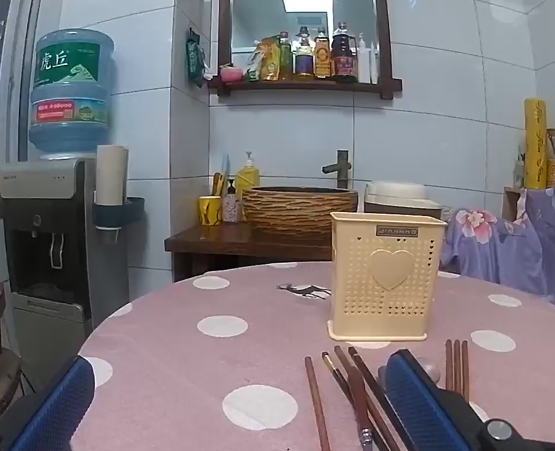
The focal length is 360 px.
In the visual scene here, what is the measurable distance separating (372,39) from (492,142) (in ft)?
2.203

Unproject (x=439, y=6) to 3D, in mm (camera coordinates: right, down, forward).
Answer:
(741, -978, 1278)

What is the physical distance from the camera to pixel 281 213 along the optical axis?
1066 mm

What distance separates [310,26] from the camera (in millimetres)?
1382

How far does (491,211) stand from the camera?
4.564ft

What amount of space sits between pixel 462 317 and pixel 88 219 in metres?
0.924

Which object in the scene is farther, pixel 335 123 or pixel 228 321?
pixel 335 123

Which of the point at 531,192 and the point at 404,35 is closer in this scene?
the point at 531,192

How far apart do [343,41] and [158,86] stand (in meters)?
0.720

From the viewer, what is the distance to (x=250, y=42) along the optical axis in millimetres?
1424

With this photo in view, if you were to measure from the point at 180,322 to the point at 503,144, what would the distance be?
150.9 cm

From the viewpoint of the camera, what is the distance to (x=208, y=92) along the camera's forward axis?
1.441 metres

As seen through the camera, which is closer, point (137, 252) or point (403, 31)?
point (137, 252)

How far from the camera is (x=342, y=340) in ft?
1.445

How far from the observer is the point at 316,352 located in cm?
41.1

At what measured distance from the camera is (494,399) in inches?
11.43

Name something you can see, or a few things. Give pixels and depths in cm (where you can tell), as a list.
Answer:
- cream perforated utensil holder [385, 282]: 42.6 cm
- round pink polka-dot table [179, 422]: 26.7 cm
- water dispenser [55, 234]

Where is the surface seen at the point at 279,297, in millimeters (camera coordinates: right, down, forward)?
(4, 120, 602)
